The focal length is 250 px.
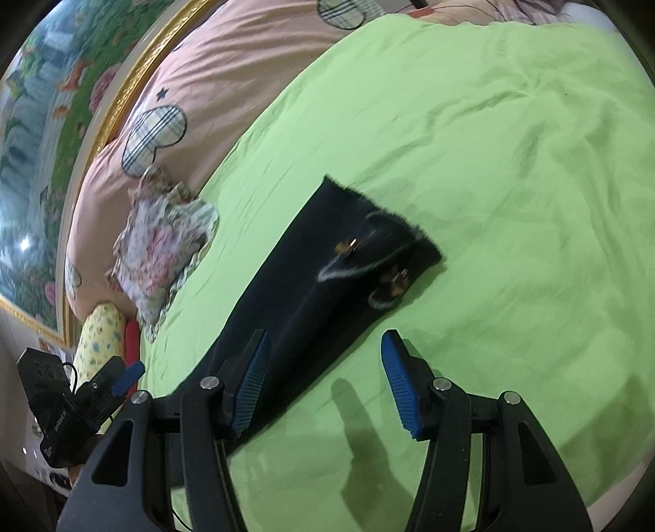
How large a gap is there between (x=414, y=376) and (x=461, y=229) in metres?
0.090

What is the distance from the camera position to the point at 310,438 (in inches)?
5.42

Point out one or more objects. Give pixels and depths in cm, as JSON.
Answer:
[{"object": "green sheet", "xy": [491, 164], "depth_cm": 12.4}]

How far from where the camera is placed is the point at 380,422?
114 mm

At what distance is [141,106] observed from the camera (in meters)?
0.450

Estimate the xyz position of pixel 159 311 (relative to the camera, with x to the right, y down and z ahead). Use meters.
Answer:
(-0.464, 0.116, 0.588)

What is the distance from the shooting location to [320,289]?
13.7 cm

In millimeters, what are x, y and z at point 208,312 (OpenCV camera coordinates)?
(-193, 70, 379)

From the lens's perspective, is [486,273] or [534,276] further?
[486,273]

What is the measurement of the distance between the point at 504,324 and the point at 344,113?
320 mm

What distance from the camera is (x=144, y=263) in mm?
518

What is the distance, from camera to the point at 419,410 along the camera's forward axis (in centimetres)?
6.7

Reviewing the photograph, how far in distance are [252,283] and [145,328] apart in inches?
28.41

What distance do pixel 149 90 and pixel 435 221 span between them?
31.77 inches

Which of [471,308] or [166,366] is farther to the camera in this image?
[166,366]

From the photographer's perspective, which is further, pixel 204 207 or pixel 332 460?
pixel 204 207

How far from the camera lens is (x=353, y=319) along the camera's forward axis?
14.5cm

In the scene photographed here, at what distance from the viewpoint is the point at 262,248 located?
0.997ft
